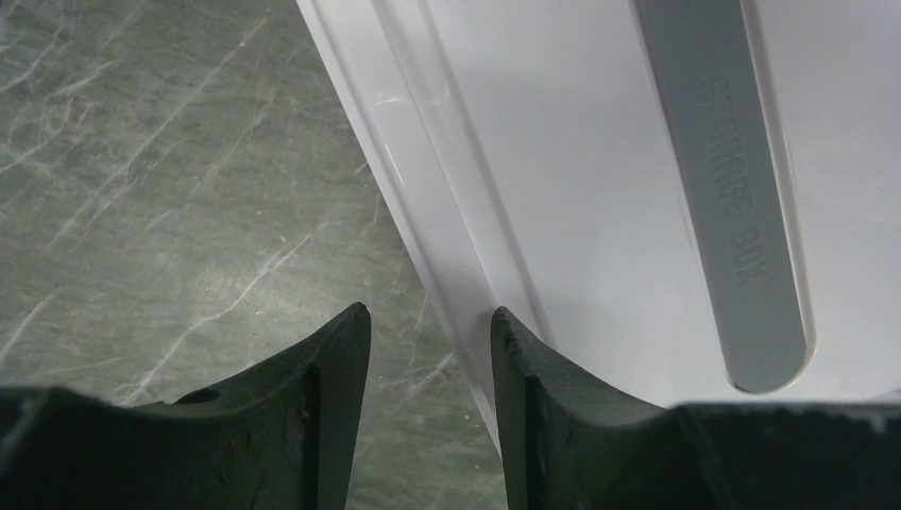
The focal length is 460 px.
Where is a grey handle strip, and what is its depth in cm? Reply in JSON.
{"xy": [723, 191], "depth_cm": 15.3}
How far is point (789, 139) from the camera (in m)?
0.149
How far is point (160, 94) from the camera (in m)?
0.272
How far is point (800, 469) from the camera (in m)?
0.031
